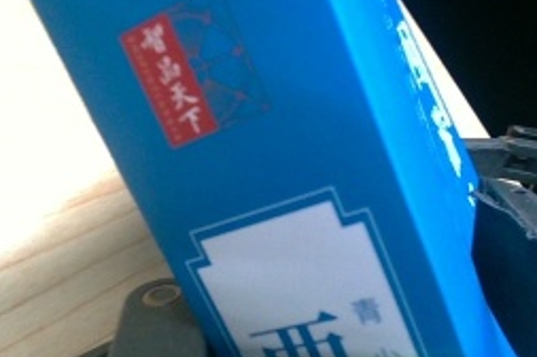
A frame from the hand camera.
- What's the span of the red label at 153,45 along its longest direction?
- Approximately 14 mm.
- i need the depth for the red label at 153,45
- Approximately 54 mm.
